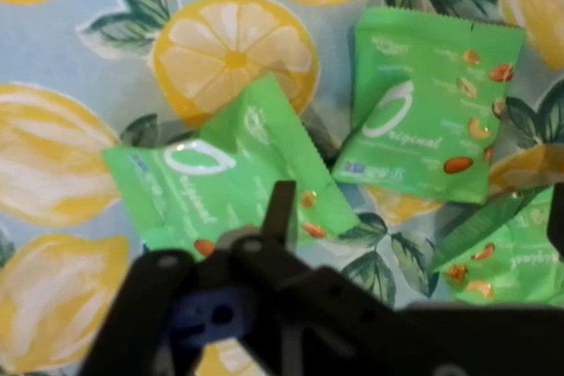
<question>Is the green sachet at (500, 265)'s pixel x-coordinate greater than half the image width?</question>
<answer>yes</answer>
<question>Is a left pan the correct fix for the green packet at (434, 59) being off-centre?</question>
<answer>no</answer>
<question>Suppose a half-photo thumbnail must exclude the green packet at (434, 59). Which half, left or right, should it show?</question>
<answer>left</answer>
